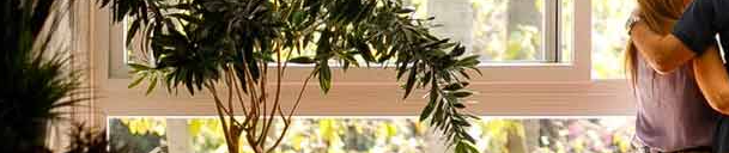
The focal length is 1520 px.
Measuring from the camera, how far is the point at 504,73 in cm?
412

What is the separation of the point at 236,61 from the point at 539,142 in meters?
1.28

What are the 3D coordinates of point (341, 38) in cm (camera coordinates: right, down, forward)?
(-5, -8, 334)

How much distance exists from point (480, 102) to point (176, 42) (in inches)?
46.5

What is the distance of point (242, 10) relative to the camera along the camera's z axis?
10.4 ft

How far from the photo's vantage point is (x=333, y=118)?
4305 mm

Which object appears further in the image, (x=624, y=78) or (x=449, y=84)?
(x=624, y=78)

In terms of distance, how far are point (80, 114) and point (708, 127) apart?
2.46 metres

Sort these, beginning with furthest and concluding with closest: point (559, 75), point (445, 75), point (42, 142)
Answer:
point (559, 75) → point (445, 75) → point (42, 142)

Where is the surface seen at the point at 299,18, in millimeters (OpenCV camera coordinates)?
(-138, -125, 3305)

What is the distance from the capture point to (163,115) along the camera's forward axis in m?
4.28

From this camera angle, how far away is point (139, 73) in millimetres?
4064

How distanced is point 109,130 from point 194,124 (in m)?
2.78

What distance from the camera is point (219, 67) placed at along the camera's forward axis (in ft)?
10.7

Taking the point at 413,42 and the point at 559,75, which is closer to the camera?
the point at 413,42

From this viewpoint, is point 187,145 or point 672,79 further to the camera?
point 187,145

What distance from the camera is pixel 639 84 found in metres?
3.81

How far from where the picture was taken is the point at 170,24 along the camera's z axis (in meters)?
3.23

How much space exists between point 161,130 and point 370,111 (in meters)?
0.62

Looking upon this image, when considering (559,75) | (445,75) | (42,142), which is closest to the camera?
(42,142)

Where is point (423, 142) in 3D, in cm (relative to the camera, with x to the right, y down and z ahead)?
(17, 19, 429)

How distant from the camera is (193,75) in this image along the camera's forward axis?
3445 mm

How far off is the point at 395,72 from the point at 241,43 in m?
0.96
